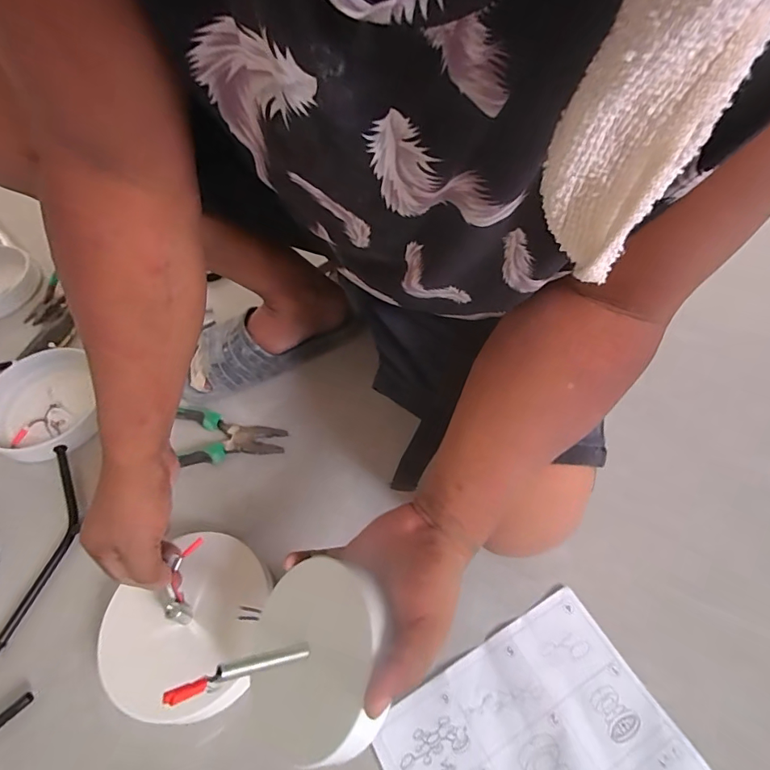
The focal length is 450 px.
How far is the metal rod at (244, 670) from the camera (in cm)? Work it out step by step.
Edges: (161, 699), (306, 645)
Physical size ≈ 8.9 cm
Size in the image = √((306 − 161)² + (699 − 645)²) = 155 px
Depth = focal length × physical size / size in the image = 450 × 8.9 / 155 = 25.8 cm
